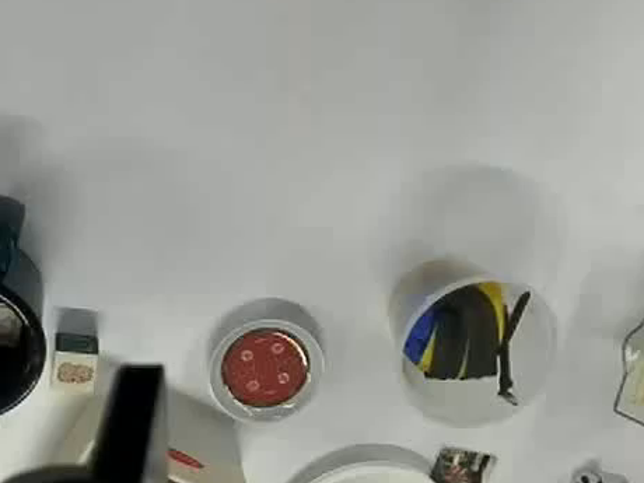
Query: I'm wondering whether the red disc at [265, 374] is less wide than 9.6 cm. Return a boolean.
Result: true
